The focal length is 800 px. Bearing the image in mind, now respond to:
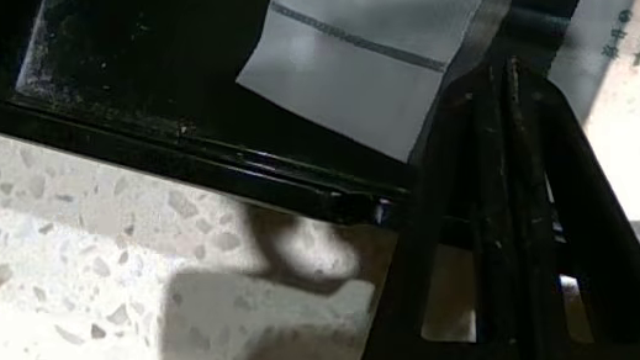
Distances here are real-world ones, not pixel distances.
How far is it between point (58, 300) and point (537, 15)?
11.0 cm

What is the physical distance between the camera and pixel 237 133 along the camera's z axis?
6.43 inches

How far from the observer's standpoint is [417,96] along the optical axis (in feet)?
0.49

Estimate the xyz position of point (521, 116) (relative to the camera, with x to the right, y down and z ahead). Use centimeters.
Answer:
(2.9, -0.9, 11.3)

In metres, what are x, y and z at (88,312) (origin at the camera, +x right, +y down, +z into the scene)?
(-0.045, 0.026, 0.170)

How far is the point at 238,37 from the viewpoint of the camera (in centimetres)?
16.4

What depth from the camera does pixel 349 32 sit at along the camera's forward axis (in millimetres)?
152

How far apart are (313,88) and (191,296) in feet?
0.16

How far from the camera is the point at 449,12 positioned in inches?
5.70

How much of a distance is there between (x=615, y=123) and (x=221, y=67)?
0.08 m

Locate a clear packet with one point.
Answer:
(384, 15)

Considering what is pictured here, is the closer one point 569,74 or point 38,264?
point 569,74

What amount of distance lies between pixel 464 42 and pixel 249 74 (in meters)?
0.04

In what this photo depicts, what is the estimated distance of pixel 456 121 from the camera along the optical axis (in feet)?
0.38

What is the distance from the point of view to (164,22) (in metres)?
0.17

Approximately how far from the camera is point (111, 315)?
0.17 m

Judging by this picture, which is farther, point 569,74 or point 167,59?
point 167,59
